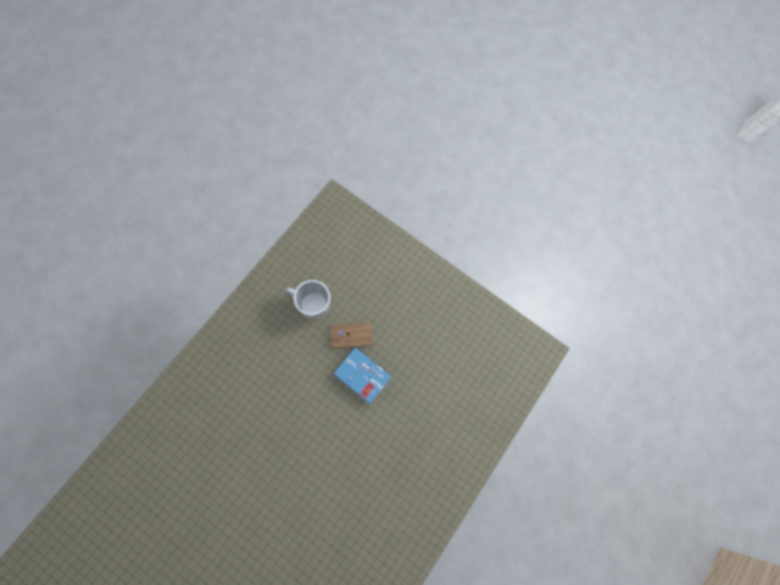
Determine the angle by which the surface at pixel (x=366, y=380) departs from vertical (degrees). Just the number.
90
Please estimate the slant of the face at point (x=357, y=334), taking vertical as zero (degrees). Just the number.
88
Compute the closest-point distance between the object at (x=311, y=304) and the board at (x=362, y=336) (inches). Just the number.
1.1
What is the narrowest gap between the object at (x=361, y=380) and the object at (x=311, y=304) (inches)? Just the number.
3.9
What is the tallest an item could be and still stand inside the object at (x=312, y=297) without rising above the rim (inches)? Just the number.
2.6
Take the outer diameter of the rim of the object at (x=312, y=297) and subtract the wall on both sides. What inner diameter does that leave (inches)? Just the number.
2.7
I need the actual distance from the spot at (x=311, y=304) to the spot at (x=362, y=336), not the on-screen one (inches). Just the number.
5.4
